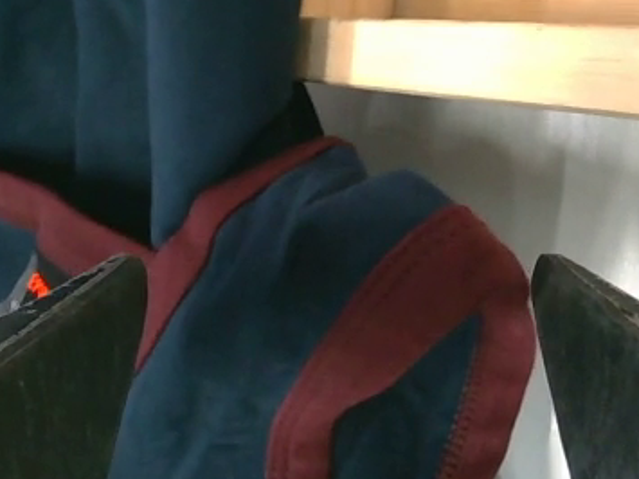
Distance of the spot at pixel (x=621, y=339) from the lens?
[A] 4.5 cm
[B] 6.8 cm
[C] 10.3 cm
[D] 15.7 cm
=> [C]
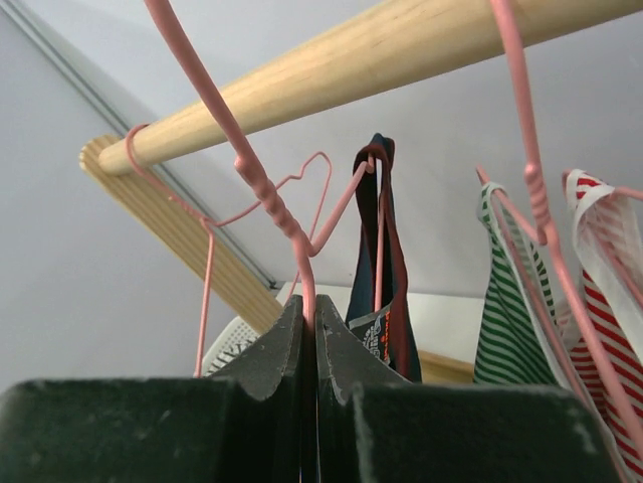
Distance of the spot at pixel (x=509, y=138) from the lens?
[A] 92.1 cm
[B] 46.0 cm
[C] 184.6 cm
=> [B]
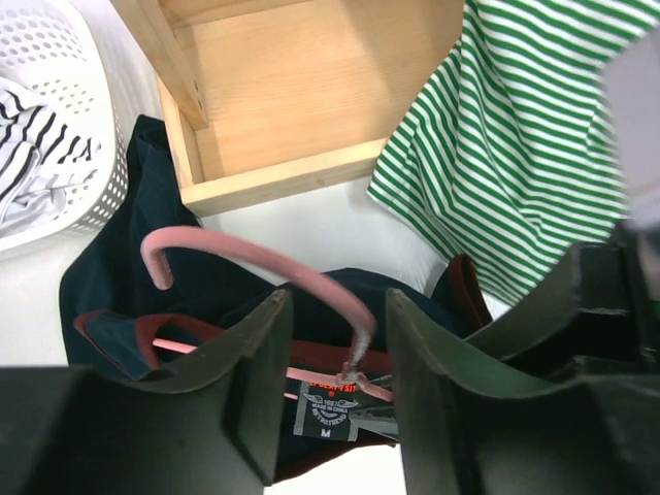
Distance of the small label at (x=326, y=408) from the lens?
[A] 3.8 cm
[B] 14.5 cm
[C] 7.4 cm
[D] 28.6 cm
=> [D]
